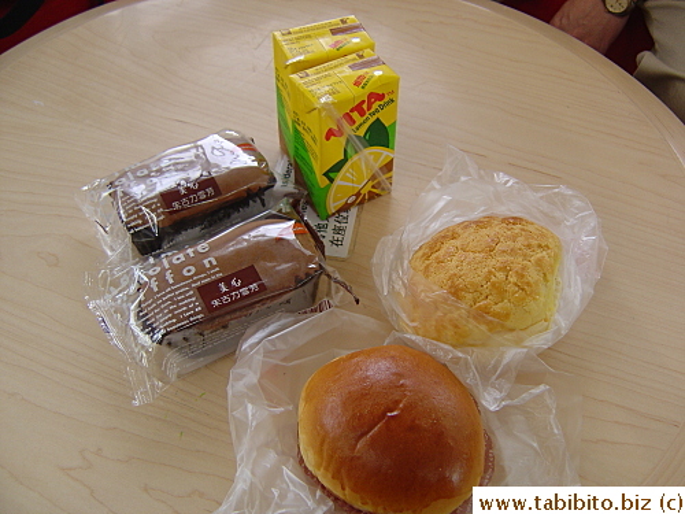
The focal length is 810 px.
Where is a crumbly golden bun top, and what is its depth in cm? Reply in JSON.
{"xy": [495, 269], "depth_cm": 49.7}
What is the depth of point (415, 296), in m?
0.51
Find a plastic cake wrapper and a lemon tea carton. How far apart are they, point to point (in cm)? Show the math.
Plastic cake wrapper: at (474, 204), depth ≈ 57.5 cm
Lemon tea carton: at (344, 130), depth ≈ 55.5 cm
Gap across the image ≈ 10.5 cm
Depth gap = 57.5 - 55.5 = 2.0 cm
Total distance = √(gap across the image² + depth gap²) = √(10.5² + 2.0²) = 10.7 cm
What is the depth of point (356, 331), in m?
0.53
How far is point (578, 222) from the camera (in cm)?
56.6
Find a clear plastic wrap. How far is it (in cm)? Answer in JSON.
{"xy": [207, 296], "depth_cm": 50.3}
